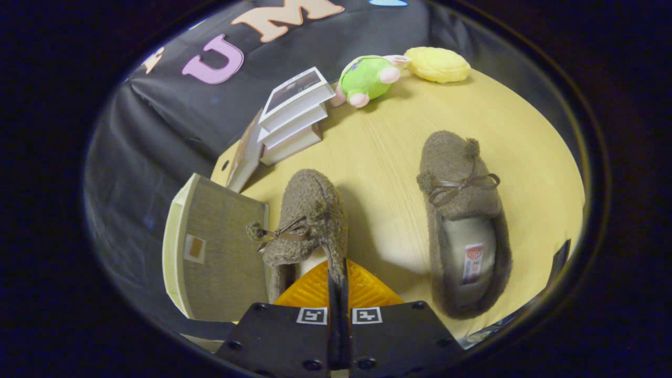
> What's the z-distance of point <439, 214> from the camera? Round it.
Around 15 centimeters
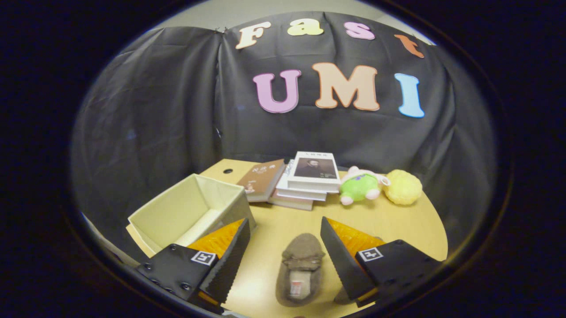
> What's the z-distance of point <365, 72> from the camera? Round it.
Around 53 centimeters
